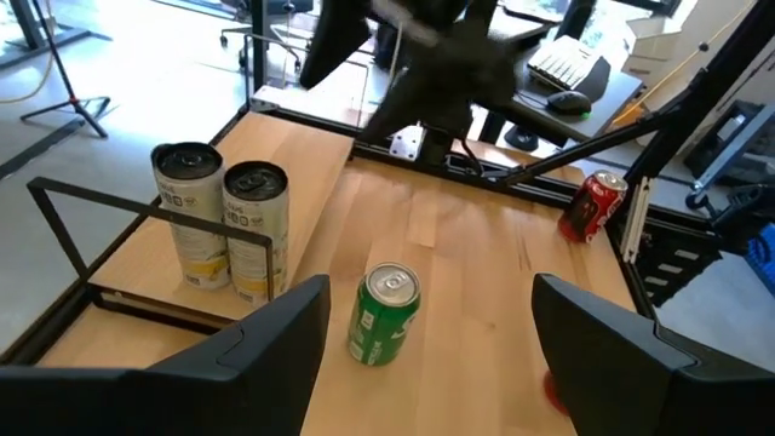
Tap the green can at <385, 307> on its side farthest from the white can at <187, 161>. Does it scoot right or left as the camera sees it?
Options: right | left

left

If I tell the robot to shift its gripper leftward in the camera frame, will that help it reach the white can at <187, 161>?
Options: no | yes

yes

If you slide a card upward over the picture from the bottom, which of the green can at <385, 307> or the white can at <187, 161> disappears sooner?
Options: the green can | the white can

the green can

